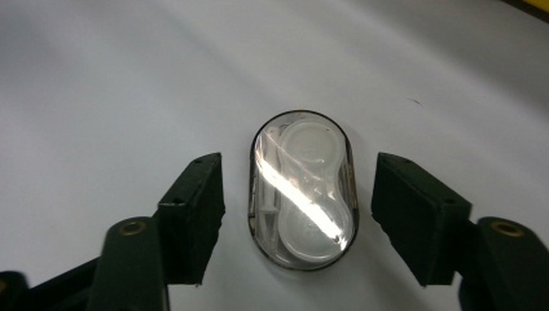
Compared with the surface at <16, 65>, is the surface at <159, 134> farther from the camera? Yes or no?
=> No.
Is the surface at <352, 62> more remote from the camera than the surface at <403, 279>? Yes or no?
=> Yes.
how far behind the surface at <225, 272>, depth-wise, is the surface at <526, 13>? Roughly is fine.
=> Something like 40 mm.
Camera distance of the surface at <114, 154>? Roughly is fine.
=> That's 137 mm.
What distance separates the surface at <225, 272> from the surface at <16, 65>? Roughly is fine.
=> approx 176 mm
